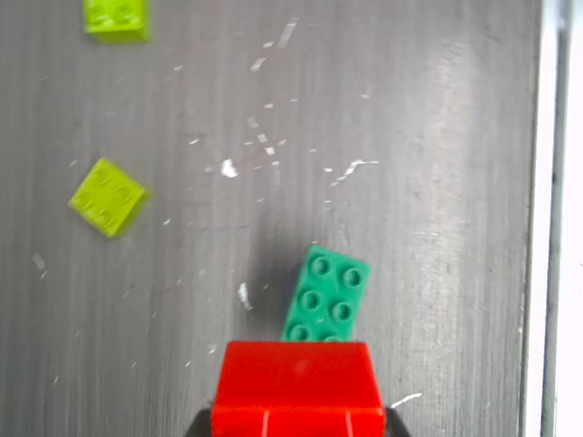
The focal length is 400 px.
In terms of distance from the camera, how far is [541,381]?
10.07 inches

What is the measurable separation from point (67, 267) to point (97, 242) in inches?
0.94

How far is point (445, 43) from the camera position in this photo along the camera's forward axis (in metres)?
0.26

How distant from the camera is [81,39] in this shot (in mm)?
252

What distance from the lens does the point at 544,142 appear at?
256mm

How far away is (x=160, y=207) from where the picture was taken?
252 mm

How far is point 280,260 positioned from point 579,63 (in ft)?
0.73

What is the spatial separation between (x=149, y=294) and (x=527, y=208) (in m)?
0.24

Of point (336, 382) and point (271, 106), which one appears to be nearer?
point (336, 382)

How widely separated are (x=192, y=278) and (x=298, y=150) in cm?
10.1

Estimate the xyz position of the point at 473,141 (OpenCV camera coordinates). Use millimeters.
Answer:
(116, -46, 255)

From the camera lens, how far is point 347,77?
25.4cm

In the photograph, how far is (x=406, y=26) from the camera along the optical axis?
0.835 feet

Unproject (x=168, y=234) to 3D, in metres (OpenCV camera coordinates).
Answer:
(-0.077, 0.009, 0.252)

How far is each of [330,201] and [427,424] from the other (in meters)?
0.14

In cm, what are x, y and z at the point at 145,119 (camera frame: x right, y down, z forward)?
(-9.3, -5.9, 25.2)

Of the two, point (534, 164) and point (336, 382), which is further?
point (534, 164)

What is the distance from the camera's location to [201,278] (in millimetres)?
252

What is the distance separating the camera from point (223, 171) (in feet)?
0.83

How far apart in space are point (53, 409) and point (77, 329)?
1.92 inches

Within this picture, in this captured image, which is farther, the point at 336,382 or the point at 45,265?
the point at 45,265
